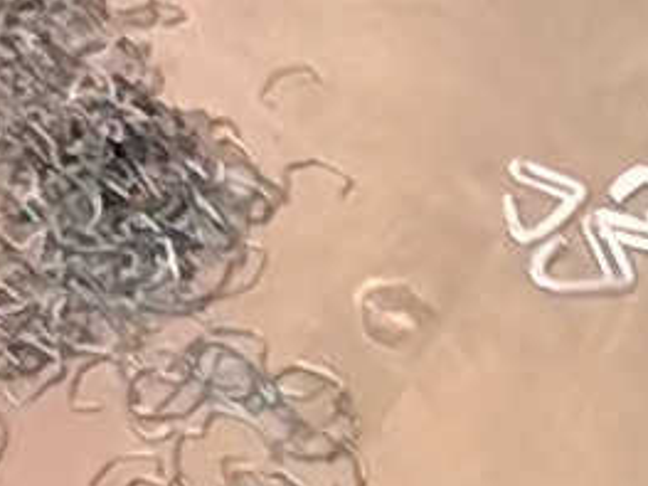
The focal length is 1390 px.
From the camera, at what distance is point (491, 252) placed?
0.628 metres

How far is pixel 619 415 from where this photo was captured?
58.4 centimetres

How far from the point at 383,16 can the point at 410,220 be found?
0.436ft

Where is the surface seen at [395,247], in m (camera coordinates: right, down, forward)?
(0.032, 0.002, 0.628)

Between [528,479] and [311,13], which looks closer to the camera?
[528,479]

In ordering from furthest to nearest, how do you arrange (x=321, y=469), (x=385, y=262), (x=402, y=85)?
(x=402, y=85)
(x=385, y=262)
(x=321, y=469)

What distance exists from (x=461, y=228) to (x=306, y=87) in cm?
11.2

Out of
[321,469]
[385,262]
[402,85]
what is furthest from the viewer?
[402,85]

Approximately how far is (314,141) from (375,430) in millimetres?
159

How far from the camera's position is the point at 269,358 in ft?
1.946

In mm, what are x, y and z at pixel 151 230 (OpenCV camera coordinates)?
(-77, -6, 618)

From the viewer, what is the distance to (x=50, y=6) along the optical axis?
2.292 feet

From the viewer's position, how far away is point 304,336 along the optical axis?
23.59 inches

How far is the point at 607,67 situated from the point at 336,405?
23.6 cm

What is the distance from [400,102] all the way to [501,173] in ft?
0.213

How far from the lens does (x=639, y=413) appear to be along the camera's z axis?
586 millimetres

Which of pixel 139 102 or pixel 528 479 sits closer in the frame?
pixel 528 479

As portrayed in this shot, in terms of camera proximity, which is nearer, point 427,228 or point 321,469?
point 321,469

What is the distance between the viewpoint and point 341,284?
615mm

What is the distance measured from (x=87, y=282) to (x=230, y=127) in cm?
11.3

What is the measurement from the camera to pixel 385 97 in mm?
685

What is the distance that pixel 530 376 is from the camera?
23.40 inches

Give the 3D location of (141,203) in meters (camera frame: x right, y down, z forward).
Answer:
(-0.082, -0.018, 0.624)
